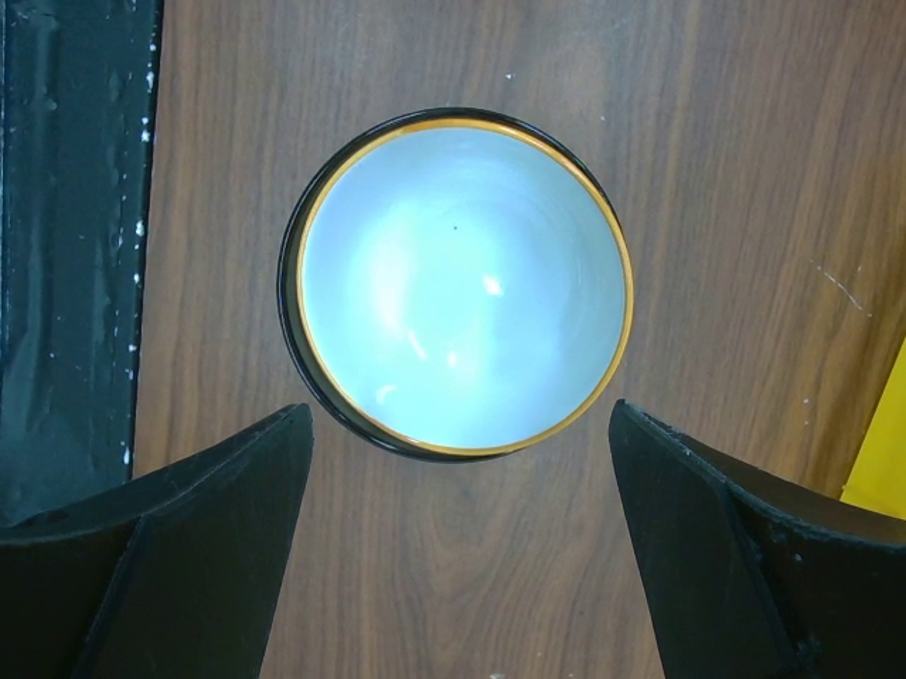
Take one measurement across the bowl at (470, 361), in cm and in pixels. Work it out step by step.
Actual size ~ 12.1 cm
Opposite edges: (278, 284), (632, 284)
Size in pixels = 632 - 278 = 354 px
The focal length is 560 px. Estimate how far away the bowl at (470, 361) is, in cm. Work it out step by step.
Depth = focal length * actual size / size in pixels = 560 * 12.1 / 354 = 19.1 cm
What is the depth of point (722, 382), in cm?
28.1
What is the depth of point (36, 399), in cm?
26.9
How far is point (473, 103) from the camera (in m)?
0.253
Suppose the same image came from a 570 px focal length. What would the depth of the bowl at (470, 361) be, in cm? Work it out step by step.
Depth = focal length * actual size / size in pixels = 570 * 12.1 / 354 = 19.5 cm
